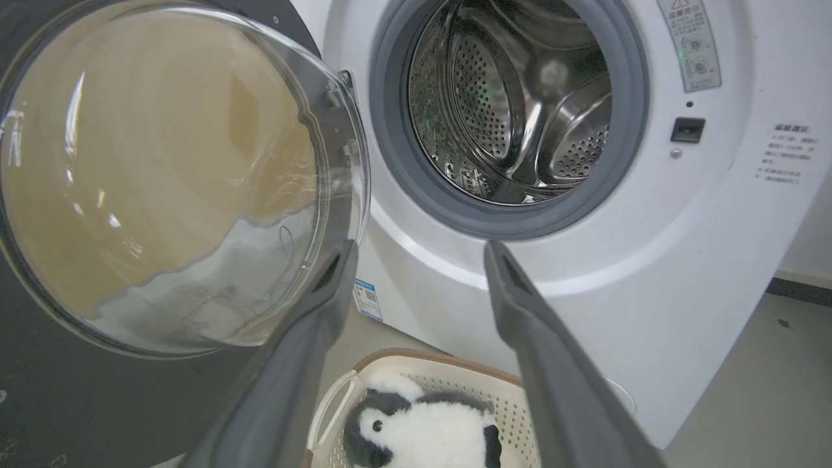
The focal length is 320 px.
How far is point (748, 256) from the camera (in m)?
0.276
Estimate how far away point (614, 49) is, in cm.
27.4
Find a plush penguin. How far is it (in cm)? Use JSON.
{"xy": [411, 429], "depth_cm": 41.8}
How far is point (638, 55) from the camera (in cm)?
26.8
